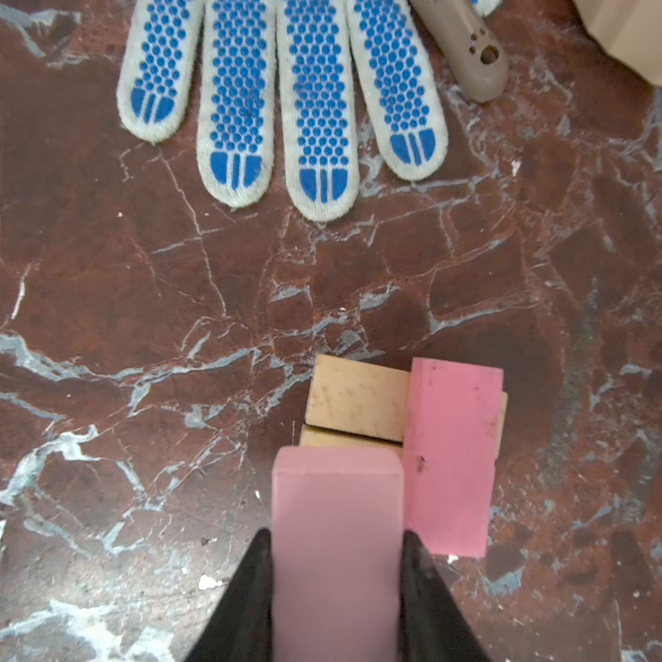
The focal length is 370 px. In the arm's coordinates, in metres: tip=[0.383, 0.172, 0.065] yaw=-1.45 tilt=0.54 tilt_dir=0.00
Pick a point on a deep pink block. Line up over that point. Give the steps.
Deep pink block: at (451, 453)
Spot straight below the gripper: (327, 547)
Offset right in the image ≈ 0.044 m
Offset up in the image ≈ 0.014 m
Image right, in the arm's axes = (cos(yaw), sin(yaw)) = (cos(-1.45), sin(-1.45)) = (0.121, -0.993)
Image up, in the arm's axes = (-sin(yaw), cos(yaw)) = (0.993, 0.121)
Move = offset right * image right + offset up * image up = 0.044 * (0.121, -0.993) + 0.014 * (0.993, 0.121) = (0.019, -0.042) m
Goal = tip + move = (0.383, 0.172) + (0.019, -0.042) = (0.402, 0.130) m
Distance to move = sqrt(0.019^2 + (-0.042)^2) = 0.046 m
Lined up already (within 0.02 m)? 0.046 >= 0.02, so no
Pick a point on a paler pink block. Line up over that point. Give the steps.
Paler pink block: at (337, 503)
Spot straight below the gripper: (327, 547)
Offset right in the image ≈ 0.002 m
Offset up in the image ≈ 0.015 m
Image right, in the arm's axes = (cos(yaw), sin(yaw)) = (cos(-1.45), sin(-1.45)) = (0.121, -0.993)
Image up, in the arm's axes = (-sin(yaw), cos(yaw)) = (0.993, 0.121)
Move = offset right * image right + offset up * image up = 0.002 * (0.121, -0.993) + 0.015 * (0.993, 0.121) = (0.015, 0.000) m
Goal = tip + move = (0.383, 0.172) + (0.015, 0.000) = (0.398, 0.172) m
Distance to move = sqrt(0.015^2 + 0.000^2) = 0.015 m
Lined up already (within 0.02 m)? 0.015 < 0.02, so yes
